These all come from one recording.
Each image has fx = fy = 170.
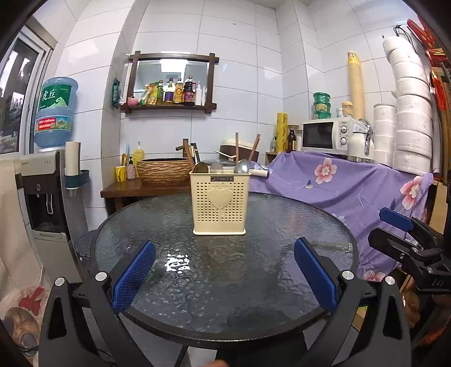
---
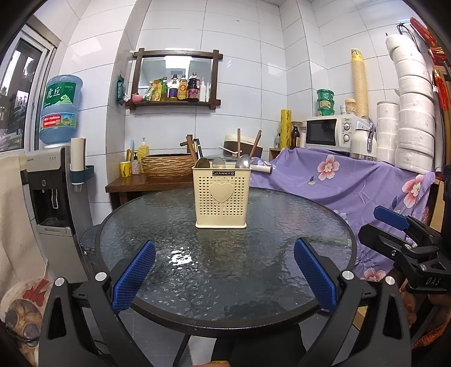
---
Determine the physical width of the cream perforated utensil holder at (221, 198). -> 13.1 centimeters
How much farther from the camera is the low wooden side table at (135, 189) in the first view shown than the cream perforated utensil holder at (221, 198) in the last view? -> 44.9 centimeters
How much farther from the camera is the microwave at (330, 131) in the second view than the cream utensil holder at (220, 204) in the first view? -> 55.9 centimeters
